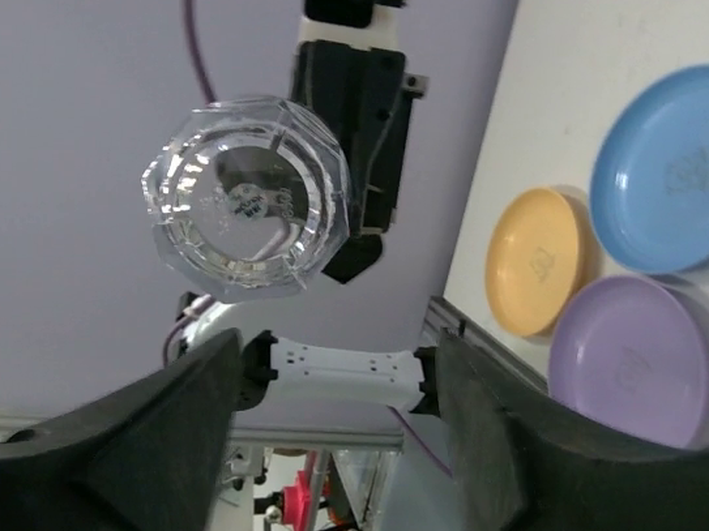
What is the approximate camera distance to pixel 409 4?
847mm

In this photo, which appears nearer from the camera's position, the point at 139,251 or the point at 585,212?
the point at 585,212

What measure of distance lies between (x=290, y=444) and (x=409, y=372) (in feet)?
1.439

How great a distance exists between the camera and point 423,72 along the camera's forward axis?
2.888 feet

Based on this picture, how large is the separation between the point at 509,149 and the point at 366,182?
2.042 ft

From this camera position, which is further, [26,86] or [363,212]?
[26,86]

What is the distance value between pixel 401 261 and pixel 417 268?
3.4cm

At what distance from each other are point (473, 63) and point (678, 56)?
414mm

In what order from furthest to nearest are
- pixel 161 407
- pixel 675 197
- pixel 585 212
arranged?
1. pixel 585 212
2. pixel 675 197
3. pixel 161 407

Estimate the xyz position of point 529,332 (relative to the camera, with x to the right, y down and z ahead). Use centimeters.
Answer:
(22.7, 8.6, 66.3)

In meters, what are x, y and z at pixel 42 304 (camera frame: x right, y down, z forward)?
(-0.507, 0.064, 0.825)

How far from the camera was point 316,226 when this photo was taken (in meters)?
0.173

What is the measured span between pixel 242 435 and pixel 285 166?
34.67 inches

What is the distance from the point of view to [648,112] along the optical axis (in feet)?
1.751

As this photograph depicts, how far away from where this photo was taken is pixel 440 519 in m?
0.838

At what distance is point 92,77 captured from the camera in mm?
766

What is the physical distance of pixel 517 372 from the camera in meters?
0.698

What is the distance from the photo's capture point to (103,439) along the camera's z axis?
70 mm

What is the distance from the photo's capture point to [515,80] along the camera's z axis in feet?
2.708

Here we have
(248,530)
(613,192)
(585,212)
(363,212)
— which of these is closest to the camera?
(363,212)

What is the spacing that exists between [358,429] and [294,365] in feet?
1.573

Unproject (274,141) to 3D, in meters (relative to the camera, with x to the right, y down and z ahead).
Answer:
(-0.026, -0.040, 0.165)

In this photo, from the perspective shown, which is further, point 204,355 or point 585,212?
point 585,212
